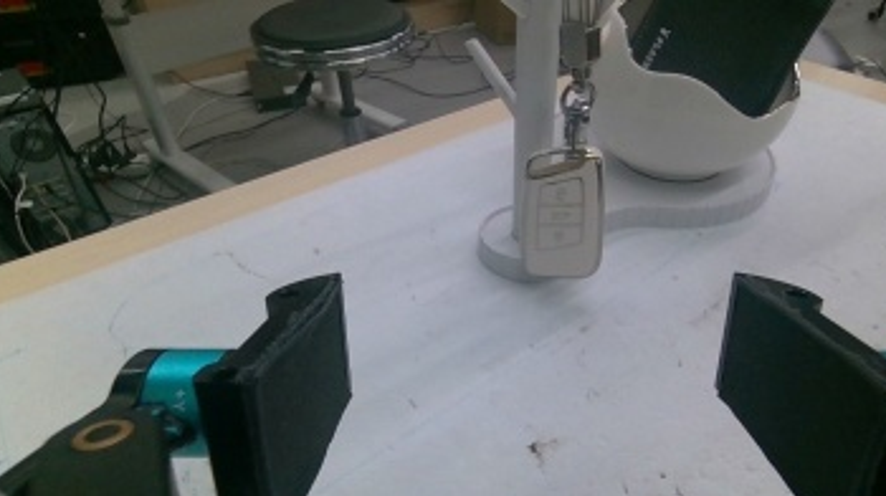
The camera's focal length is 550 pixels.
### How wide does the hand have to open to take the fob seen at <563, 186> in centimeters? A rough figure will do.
4 cm

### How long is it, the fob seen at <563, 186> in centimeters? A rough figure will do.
6 cm

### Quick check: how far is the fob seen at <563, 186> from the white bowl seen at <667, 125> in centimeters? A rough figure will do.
10 cm

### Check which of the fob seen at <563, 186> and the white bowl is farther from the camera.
the white bowl

